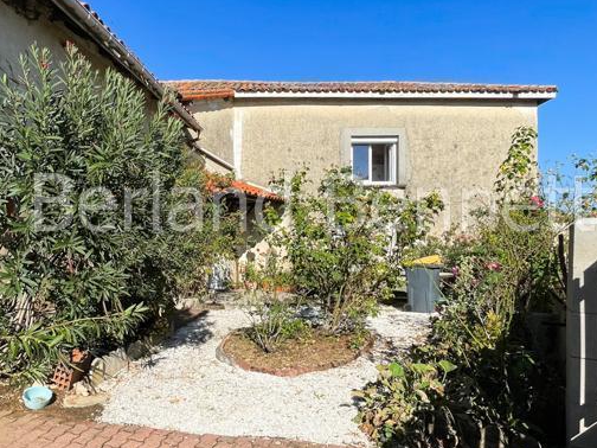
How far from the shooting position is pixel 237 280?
405 inches

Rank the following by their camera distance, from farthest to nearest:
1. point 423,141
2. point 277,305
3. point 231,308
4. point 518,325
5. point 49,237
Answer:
point 423,141 > point 231,308 > point 277,305 > point 518,325 > point 49,237

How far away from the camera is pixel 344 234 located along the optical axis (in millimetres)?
6486

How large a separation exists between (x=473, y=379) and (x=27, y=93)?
5482mm

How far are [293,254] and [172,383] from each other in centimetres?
251

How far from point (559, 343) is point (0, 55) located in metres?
7.51

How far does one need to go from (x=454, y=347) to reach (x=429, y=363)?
48 centimetres

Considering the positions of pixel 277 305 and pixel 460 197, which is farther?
pixel 460 197

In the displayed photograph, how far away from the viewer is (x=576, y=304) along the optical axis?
3404 mm

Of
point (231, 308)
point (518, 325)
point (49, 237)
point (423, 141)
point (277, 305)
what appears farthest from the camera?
point (423, 141)

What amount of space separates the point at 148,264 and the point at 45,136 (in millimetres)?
1965

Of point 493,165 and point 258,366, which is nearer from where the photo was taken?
point 258,366

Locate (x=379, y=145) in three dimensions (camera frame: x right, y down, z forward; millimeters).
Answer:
(2486, -2496, 13463)

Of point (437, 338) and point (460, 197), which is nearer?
point (437, 338)

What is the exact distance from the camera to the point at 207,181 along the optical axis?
29.5ft

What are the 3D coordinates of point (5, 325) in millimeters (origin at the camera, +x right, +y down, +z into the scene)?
(-3231, 1110, 4416)

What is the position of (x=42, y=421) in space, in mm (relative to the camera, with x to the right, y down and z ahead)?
(-2505, 1914, 3968)

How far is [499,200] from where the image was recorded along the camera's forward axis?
21.5 feet

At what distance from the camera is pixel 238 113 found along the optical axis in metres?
13.0

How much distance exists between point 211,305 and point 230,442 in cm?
615

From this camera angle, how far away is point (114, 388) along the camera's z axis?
4.93 m

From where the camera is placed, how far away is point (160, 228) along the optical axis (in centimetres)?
531

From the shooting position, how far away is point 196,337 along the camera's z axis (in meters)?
7.17
